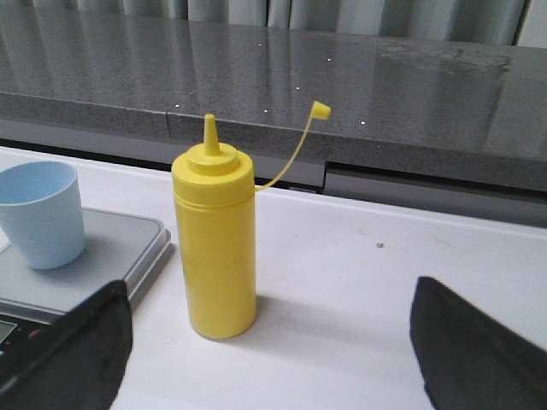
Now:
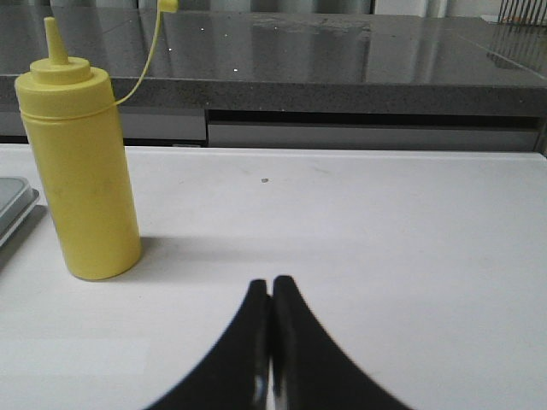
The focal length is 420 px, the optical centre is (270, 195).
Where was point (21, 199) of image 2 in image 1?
[157, 243]
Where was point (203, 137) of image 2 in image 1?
[320, 184]
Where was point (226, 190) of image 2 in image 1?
[340, 251]
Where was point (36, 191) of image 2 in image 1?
[168, 233]
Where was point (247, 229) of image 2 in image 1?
[359, 304]
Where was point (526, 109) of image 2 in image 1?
out of view
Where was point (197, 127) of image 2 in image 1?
[315, 173]
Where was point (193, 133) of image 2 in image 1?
[311, 179]
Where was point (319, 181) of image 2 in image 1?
[439, 254]
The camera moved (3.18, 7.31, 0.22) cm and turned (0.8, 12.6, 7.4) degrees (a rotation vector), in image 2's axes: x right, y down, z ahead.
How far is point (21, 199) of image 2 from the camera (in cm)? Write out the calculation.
Same point in image 1: (157, 243)
Lens distortion: small
Without the rotation = (157, 243) rotated by (-0.8, -12.6, -7.4) degrees = (58, 275)
Shift in y = 275 - 199 = 76 px
Pixels from centre = 275 - 195 = 80 px
Depth = (focal length · move down - pixels from centre · move ahead) / shift = (420 · 7.31 - 80 · 0.22) / 76 = (3070.2 - 17.6) / 76 = 3052.6 / 76 = 40.2 cm
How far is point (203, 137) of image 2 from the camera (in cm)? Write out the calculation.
Same point in image 1: (320, 184)
Lens distortion: small
Without the rotation = (320, 184) rotated by (-0.8, -12.6, -7.4) degrees = (226, 190)
Shift in y = 190 - 137 = 53 px
Pixels from centre = 190 - 195 = -5 px
Depth = (focal length · move down - pixels from centre · move ahead) / shift = (420 · 7.31 - (-5) · 0.22) / 53 = (3070.2 - (-1.1)) / 53 = 3071.3 / 53 = 57.9 cm
